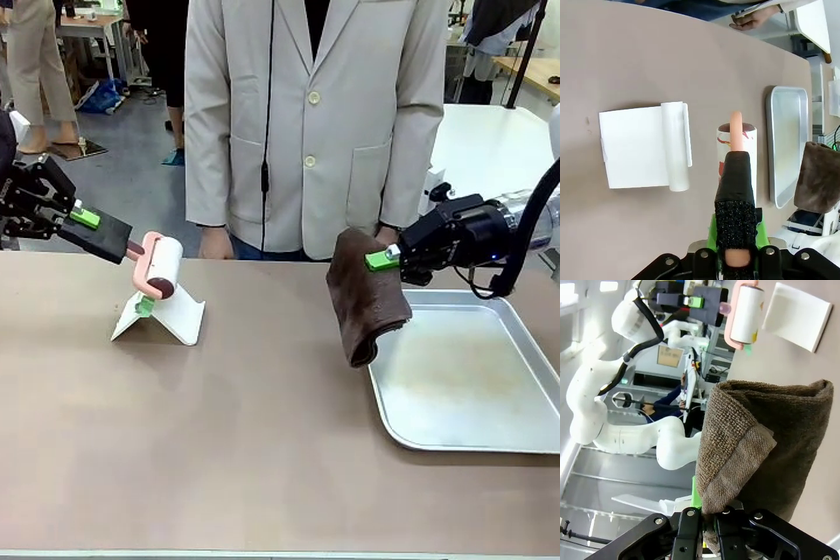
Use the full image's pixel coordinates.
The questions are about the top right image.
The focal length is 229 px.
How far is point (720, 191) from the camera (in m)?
0.114
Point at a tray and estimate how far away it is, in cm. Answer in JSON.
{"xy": [788, 144], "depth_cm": 73.0}
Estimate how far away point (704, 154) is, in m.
0.430
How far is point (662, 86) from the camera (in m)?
0.342
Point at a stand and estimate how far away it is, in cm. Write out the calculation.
Position in the image: (642, 146)
Edges: (642, 107), (650, 186)
Size in pixels = sqrt((650 - 642)^2 + (186 - 107)^2) = 79 px
True size: about 10.1 cm
Depth = focal length * true size / size in pixels = 229 * 10.1 / 79 = 29.3 cm
